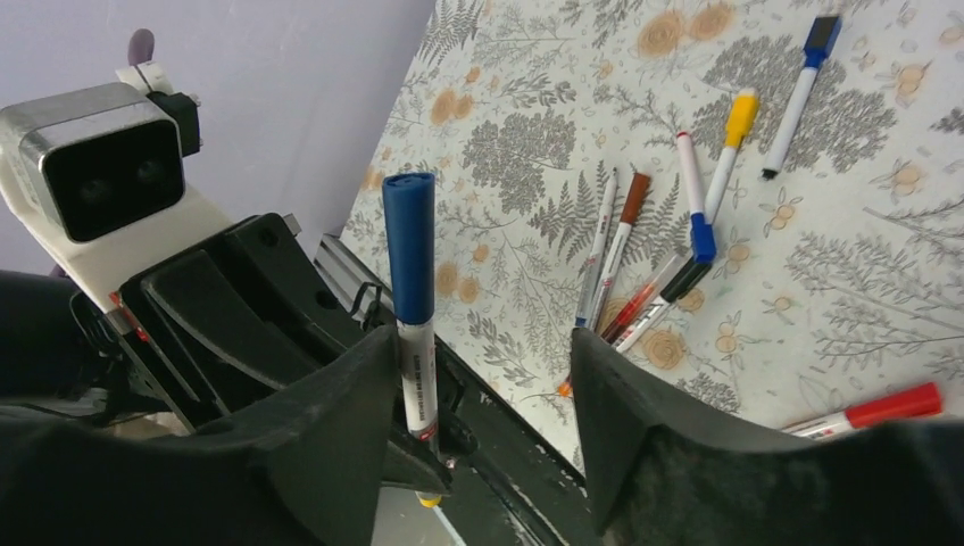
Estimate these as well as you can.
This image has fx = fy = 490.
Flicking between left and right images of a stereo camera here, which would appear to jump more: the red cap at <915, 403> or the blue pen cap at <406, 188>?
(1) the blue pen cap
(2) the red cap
1

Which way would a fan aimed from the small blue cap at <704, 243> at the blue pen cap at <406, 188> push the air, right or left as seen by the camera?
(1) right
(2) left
2

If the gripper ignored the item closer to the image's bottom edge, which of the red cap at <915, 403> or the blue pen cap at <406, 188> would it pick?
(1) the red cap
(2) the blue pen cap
2

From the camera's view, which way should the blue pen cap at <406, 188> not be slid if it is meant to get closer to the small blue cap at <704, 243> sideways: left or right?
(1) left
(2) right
1

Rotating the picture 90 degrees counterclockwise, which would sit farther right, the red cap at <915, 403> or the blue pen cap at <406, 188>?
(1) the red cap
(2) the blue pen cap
1

